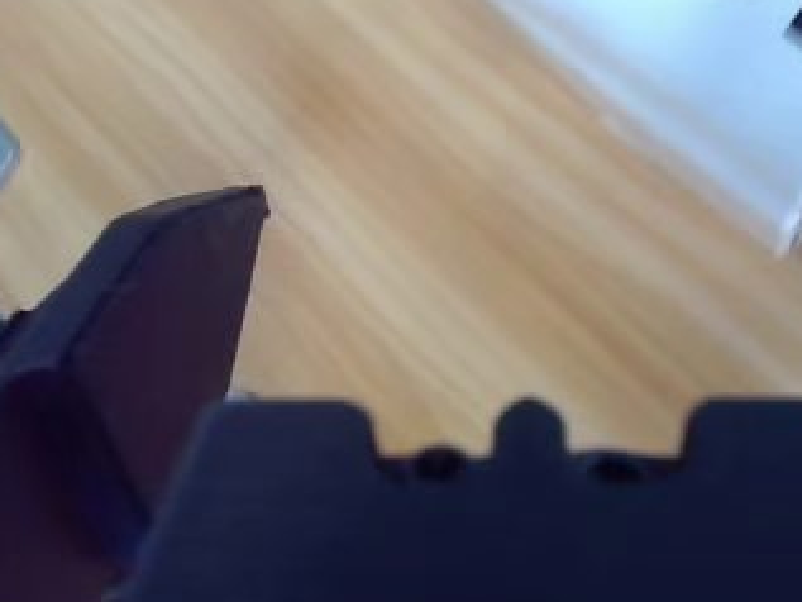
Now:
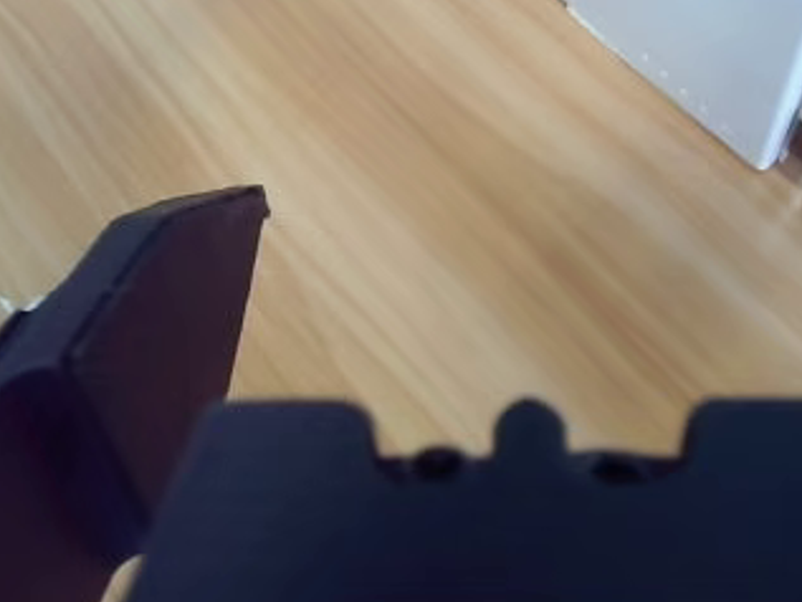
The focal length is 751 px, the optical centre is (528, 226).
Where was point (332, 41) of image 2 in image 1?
[405, 158]
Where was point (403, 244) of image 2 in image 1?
[483, 333]
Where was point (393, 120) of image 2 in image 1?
[463, 226]
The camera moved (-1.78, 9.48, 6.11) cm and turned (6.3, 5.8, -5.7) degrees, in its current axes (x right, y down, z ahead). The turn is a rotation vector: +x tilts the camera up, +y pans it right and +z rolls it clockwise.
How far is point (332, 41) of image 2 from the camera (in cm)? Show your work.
In image 1: (405, 158)
Lens distortion: small
Corrected for the turn = (405, 158) rotated by (-6.3, -5.8, 5.7) degrees = (330, 224)
Disparity in y = 224 - 41 = 183 px
Pixels from centre = 224 - 226 = -2 px
Depth = (focal length * move down - pixels from centre * move ahead) / disparity = (751 * 9.48 - (-2) * 6.11) / 183 = (7119.48 - (-12.22)) / 183 = 7131.7 / 183 = 39.0 cm
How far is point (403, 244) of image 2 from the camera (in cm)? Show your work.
In image 1: (483, 333)
Lens distortion: small
Corrected for the turn = (483, 333) rotated by (-6.3, -5.8, 5.7) degrees = (389, 412)
Disparity in y = 412 - 244 = 168 px
Pixels from centre = 412 - 226 = 186 px
Depth = (focal length * move down - pixels from centre * move ahead) / disparity = (751 * 9.48 - 186 * 6.11) / 168 = (7119.48 - 1136.46) / 168 = 5983.02 / 168 = 35.6 cm
